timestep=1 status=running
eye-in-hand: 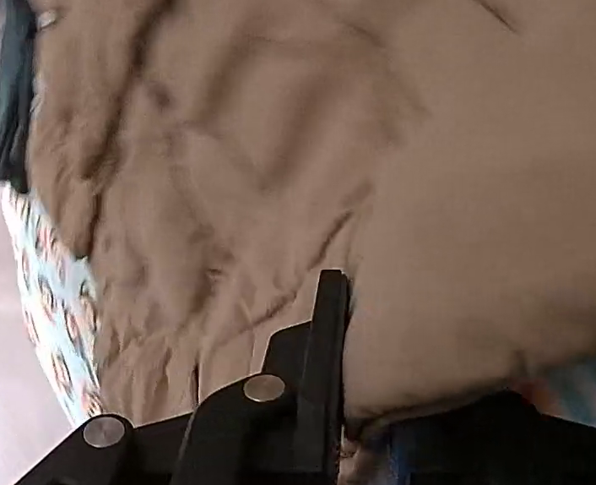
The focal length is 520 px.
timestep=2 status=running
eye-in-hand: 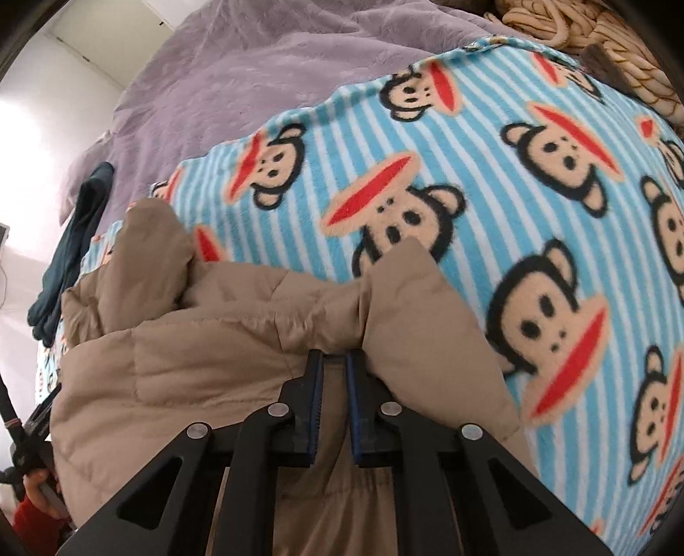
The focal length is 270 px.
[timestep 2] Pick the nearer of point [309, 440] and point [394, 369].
Point [309, 440] is the nearer one.

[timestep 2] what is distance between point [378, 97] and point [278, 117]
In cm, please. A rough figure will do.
Close to 9 centimetres.

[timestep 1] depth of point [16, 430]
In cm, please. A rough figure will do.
Looks like 140 centimetres.

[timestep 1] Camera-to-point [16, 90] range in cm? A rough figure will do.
About 75 centimetres from the camera.

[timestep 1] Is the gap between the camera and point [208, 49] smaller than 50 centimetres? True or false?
true

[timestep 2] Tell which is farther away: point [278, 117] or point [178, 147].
The more distant is point [178, 147].

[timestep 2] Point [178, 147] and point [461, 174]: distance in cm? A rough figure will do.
34 centimetres

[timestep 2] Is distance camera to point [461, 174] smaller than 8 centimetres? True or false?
false

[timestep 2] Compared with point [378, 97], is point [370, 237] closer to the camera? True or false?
true

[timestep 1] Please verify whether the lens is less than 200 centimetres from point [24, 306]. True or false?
true

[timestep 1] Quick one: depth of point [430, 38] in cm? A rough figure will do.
Roughly 16 centimetres from the viewpoint.

